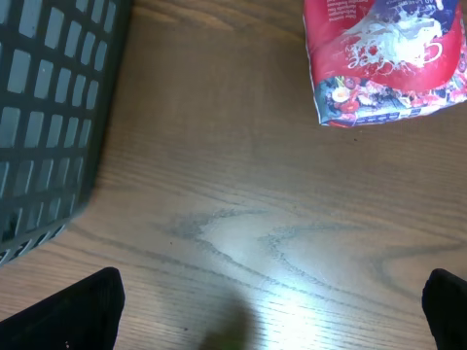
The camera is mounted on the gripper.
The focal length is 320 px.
Compute the x-y correction (tool frame, no approach) needed to point the gripper at the gray basket located at x=40, y=47.
A) left: 0.155 m, then up: 0.057 m
B) right: 0.155 m, then down: 0.057 m
C) left: 0.155 m, then down: 0.057 m
D) right: 0.155 m, then up: 0.057 m
A)
What is the distance that the fingertips are from the pink-red snack bag located at x=388, y=47?
A) 0.240 m
B) 0.115 m
A)
The gray basket located at x=40, y=47: still ahead of the fingertips after they advance 0.3 m in the direction they face?
A) No
B) Yes
A)
